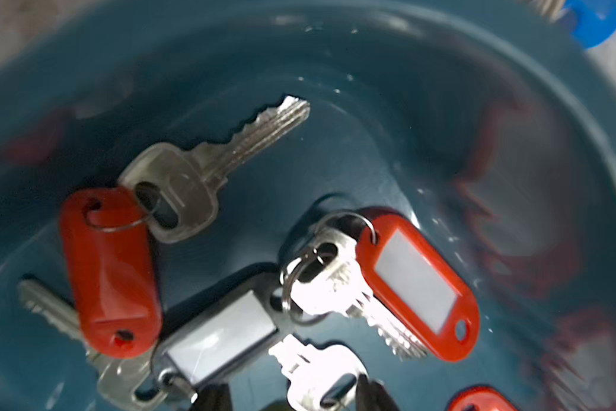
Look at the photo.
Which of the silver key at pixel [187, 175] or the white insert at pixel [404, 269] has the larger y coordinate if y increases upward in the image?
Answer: the silver key
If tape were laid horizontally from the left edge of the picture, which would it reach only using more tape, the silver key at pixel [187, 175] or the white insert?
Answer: the white insert
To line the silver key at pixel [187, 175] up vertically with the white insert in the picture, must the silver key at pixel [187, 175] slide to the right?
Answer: yes
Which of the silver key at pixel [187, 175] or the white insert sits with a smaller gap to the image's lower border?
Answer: the white insert
